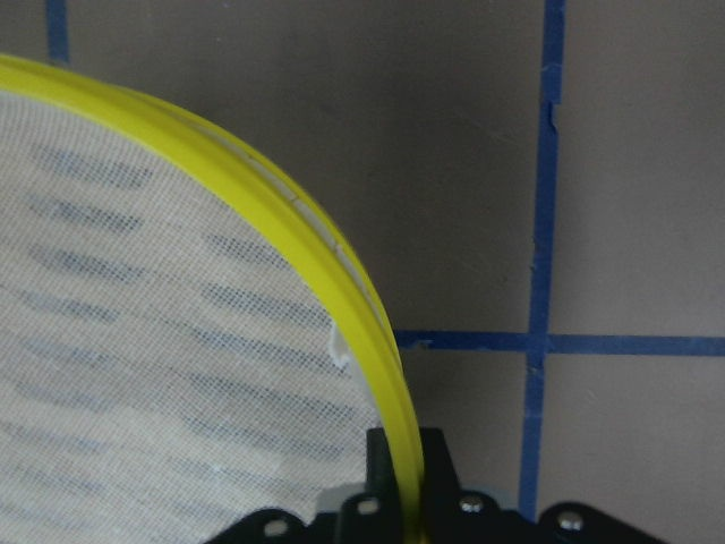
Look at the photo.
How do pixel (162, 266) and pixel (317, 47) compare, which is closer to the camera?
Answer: pixel (162, 266)
